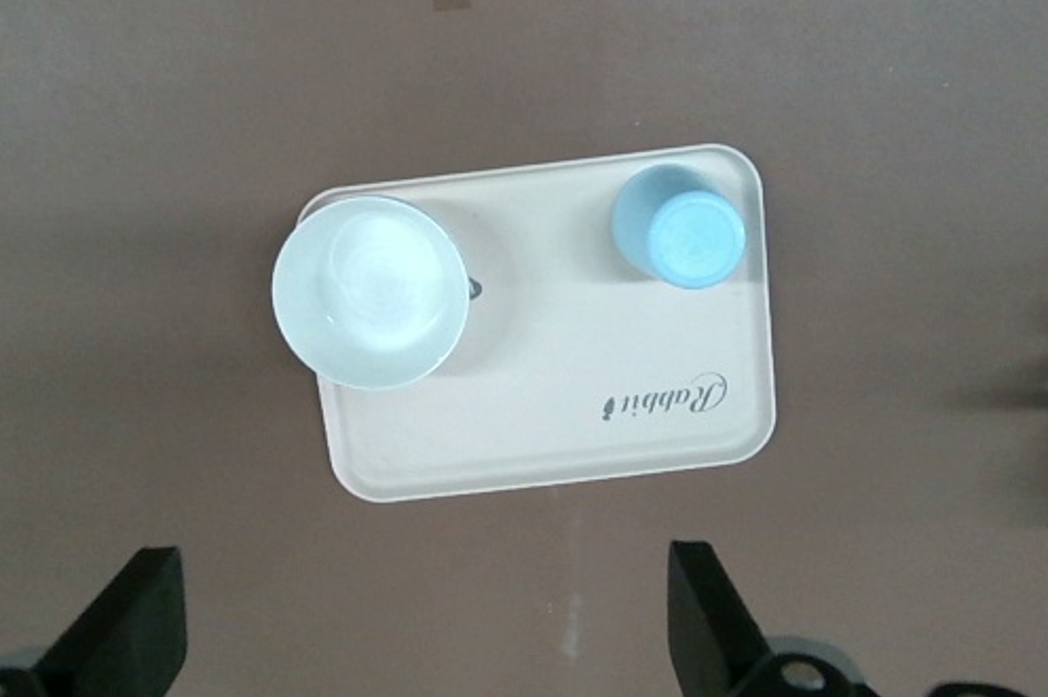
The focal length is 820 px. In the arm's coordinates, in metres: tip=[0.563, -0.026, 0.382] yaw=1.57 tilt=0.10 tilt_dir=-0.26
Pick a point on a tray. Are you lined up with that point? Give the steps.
Tray: pixel (590, 368)
Where the gripper would land: (481, 236)
Offset right in the picture: about 0.073 m
Offset up in the picture: about -0.092 m
Picture right, in the arm's axes = (cos(yaw), sin(yaw)) = (cos(1.57), sin(1.57)) = (0.001, 1.000)
Picture up, in the arm's axes = (-sin(yaw), cos(yaw)) = (-1.000, 0.001)
Move = offset right * picture right + offset up * picture up = 0.073 * (0.001, 1.000) + (-0.092) * (-1.000, 0.001) = (0.092, 0.073) m
New position = tip + move = (0.563, -0.026) + (0.092, 0.073) = (0.655, 0.047) m
Length of the move = sqrt(0.092^2 + 0.073^2) = 0.117 m
Lined up (within 0.02 m)? 0.117 >= 0.02, so no
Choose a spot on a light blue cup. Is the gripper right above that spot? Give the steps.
Light blue cup: pixel (679, 231)
Where the gripper would land: (481, 236)
Offset right in the picture: about 0.106 m
Offset up in the picture: about 0.021 m
Picture right, in the arm's axes = (cos(yaw), sin(yaw)) = (cos(1.57), sin(1.57)) = (0.001, 1.000)
Picture up, in the arm's axes = (-sin(yaw), cos(yaw)) = (-1.000, 0.001)
Move = offset right * picture right + offset up * picture up = 0.106 * (0.001, 1.000) + 0.021 * (-1.000, 0.001) = (-0.021, 0.106) m
New position = tip + move = (0.563, -0.026) + (-0.021, 0.106) = (0.542, 0.080) m
Length of the move = sqrt((-0.021)^2 + 0.106^2) = 0.108 m
Lined up (within 0.02 m)? 0.108 >= 0.02, so no
